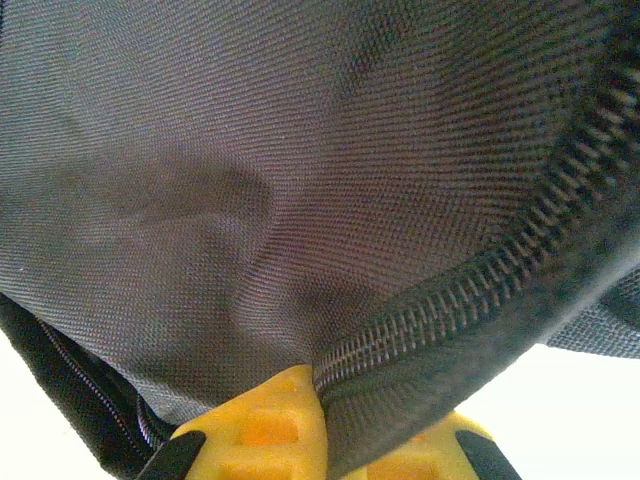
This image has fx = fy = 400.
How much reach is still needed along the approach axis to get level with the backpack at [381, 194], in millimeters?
19
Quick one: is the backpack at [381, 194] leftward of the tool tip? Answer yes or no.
no
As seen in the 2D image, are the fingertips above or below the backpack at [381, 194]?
below
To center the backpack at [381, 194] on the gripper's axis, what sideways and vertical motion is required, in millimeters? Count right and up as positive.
12, 42
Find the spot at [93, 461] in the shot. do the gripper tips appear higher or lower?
higher
